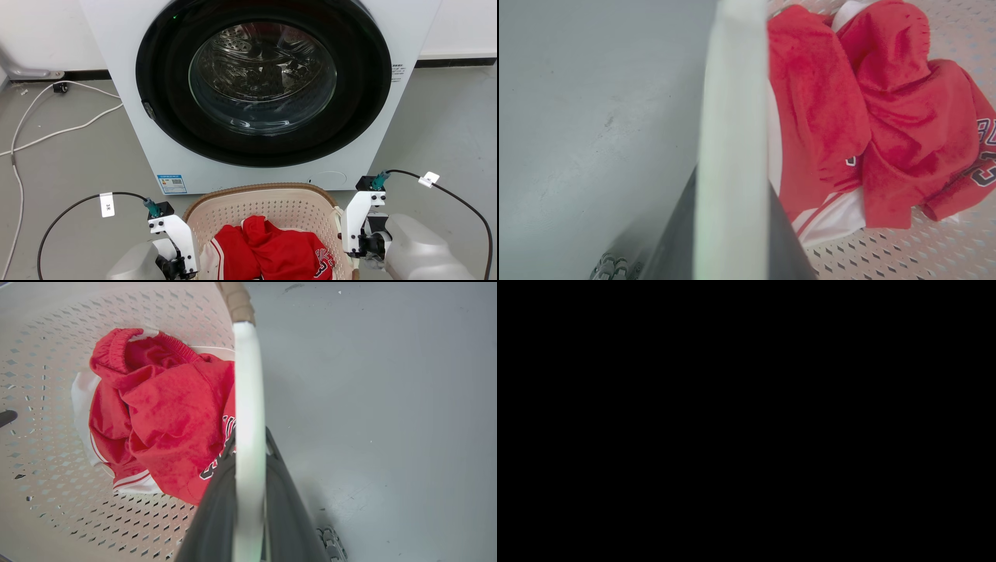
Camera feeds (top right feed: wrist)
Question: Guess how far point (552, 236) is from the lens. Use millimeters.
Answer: Approx. 350 mm.

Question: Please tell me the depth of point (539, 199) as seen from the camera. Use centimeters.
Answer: Approx. 34.0 cm.

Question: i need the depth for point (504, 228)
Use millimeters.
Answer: Approx. 330 mm.

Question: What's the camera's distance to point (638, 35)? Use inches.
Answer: Approx. 14.1 in.

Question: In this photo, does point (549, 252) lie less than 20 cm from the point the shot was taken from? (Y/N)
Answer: N.

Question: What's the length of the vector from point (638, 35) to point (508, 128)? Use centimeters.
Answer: Approx. 24.3 cm.

